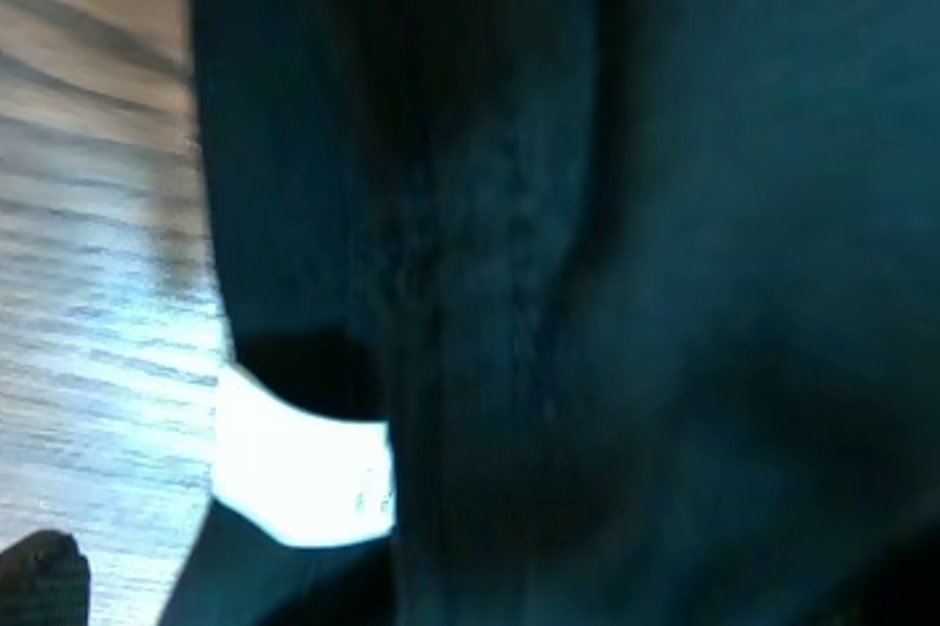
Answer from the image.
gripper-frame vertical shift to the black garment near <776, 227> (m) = 0.033 up
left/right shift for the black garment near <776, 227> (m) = 0.040 to the right
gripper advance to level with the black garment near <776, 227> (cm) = 2.1
